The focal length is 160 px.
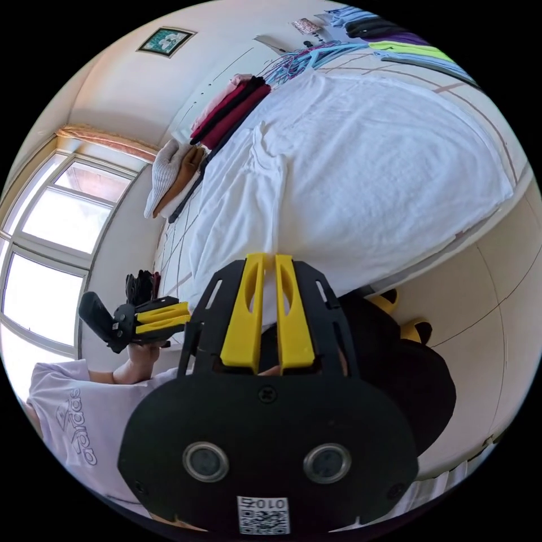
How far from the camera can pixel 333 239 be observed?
158 mm

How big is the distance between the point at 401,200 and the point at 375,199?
0.091 ft

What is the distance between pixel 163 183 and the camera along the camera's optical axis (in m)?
0.518

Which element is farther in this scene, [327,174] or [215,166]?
[215,166]

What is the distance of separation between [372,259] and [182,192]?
77.6 cm

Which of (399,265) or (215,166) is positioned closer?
(399,265)

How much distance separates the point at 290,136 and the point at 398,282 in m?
0.280

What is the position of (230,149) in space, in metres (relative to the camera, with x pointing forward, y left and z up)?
(0.370, 0.122, 0.379)

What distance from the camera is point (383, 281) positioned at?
0.182 meters

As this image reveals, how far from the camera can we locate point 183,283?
0.393 m

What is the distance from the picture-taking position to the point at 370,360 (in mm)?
140

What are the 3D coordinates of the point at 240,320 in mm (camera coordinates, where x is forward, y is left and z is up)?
(75, 15, -21)

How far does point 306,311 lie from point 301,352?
23 millimetres

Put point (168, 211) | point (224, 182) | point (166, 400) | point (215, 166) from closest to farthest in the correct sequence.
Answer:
point (166, 400) → point (224, 182) → point (215, 166) → point (168, 211)

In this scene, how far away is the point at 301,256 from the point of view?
16.8 cm

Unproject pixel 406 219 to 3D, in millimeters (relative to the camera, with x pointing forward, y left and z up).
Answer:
(118, -136, 58)

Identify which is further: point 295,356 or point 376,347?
point 376,347

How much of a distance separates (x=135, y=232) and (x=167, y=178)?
91.1 centimetres

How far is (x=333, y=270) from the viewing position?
0.170 m

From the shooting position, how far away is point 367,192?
130 mm

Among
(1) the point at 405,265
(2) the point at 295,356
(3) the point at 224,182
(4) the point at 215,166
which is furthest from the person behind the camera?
(4) the point at 215,166

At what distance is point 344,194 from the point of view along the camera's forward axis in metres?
0.144

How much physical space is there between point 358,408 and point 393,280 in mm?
198
